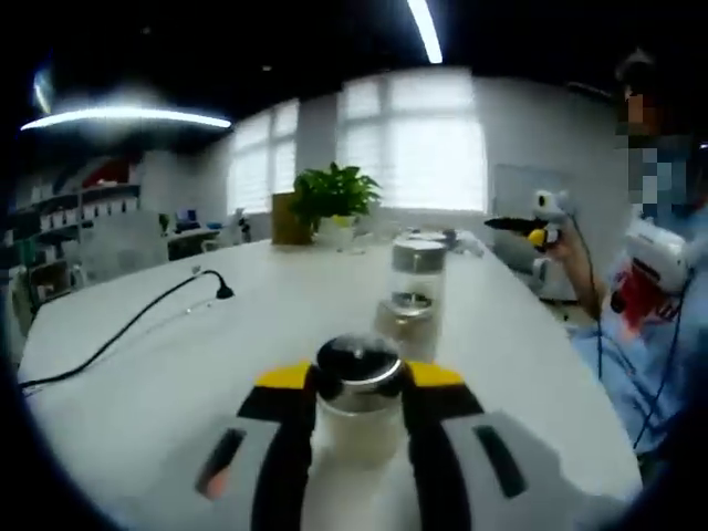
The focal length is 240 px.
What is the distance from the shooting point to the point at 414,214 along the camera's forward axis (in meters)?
2.424

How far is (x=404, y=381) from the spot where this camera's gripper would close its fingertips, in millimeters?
35

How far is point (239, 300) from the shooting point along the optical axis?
39.1 centimetres

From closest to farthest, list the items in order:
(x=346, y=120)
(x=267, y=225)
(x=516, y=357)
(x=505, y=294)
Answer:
(x=516, y=357), (x=505, y=294), (x=346, y=120), (x=267, y=225)

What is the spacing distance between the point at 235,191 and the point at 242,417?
4324 mm

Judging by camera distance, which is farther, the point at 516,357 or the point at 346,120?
the point at 346,120

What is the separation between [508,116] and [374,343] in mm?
2832

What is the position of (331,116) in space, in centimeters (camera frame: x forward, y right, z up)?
(257.9, -38.0, 191.3)

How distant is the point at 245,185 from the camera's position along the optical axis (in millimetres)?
3425

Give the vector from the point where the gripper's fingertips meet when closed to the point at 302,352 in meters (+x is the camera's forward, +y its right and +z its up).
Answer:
(0.123, -0.064, -0.053)

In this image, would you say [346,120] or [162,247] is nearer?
[162,247]

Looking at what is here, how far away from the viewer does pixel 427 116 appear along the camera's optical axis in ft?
7.035

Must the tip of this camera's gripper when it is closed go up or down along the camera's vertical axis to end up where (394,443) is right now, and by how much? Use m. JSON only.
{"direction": "down", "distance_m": 0.061}

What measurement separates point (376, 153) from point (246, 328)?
8.537 feet

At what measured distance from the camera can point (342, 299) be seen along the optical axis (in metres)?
0.411

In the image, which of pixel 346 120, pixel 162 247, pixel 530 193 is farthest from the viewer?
pixel 346 120

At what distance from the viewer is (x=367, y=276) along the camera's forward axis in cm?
55.7

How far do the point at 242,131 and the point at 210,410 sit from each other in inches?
175.41

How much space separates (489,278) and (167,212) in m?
5.401

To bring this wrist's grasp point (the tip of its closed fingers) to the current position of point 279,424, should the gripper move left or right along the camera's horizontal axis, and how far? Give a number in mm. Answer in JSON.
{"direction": "left", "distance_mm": 25}

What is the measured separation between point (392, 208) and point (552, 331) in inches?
93.58

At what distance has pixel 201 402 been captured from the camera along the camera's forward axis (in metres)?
0.145

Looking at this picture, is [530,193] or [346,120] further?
[346,120]

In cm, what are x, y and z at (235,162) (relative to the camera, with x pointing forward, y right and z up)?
(345.1, -226.5, 182.1)

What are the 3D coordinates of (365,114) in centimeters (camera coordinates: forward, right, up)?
(240.9, 6.5, 181.2)

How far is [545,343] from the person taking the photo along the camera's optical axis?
21.9 cm

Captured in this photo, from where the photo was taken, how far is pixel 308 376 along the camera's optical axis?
9.7 centimetres
